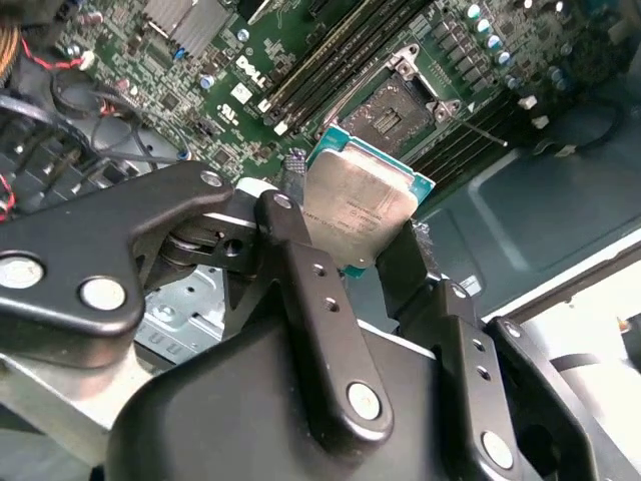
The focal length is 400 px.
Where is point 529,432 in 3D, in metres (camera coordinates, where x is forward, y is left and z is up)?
(0.094, -0.050, -0.046)

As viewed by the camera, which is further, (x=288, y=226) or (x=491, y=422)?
(x=288, y=226)

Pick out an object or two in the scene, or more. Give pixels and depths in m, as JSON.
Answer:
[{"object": "cpu", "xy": [361, 205], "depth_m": 0.142}]

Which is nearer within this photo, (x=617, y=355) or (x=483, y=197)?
(x=483, y=197)

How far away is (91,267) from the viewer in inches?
2.51

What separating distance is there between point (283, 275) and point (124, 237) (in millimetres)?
32

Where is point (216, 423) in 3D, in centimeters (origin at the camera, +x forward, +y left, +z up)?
(5.5, 1.4, -2.6)

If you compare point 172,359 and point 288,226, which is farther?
point 172,359

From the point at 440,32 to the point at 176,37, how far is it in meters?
0.188

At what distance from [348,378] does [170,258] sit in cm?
5.7

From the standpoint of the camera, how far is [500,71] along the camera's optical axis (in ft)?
0.972

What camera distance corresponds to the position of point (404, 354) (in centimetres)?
8.8

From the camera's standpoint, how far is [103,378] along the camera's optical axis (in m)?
0.061

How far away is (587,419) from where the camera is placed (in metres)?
0.089

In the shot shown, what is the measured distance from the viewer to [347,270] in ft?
0.531

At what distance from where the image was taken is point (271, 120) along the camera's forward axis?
1.001ft

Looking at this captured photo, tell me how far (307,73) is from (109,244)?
0.260 meters

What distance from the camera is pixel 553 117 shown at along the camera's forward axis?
12.16 inches
